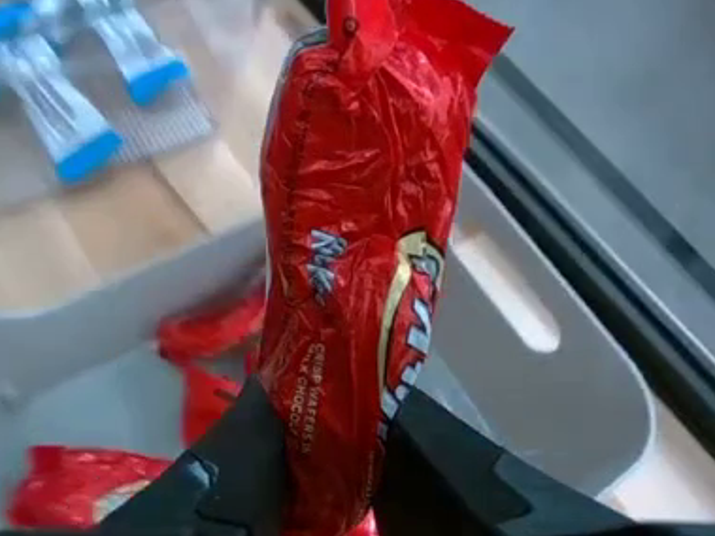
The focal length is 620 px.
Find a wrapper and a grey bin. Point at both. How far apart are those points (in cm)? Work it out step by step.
Wrapper: at (329, 504), depth ≈ 8.4 cm
Grey bin: at (565, 401), depth ≈ 20.8 cm
Difference across the image ≈ 9.1 cm
Depth difference = 20.8 - 8.4 = 12.4 cm
Distance = sqrt(difference across the image^2 + depth difference^2) = sqrt(9.1^2 + 12.4^2) = 15.4 cm
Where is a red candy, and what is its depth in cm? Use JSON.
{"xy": [357, 250], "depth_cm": 7.7}
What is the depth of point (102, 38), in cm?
31.4
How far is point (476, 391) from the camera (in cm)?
25.0
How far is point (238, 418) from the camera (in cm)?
8.6
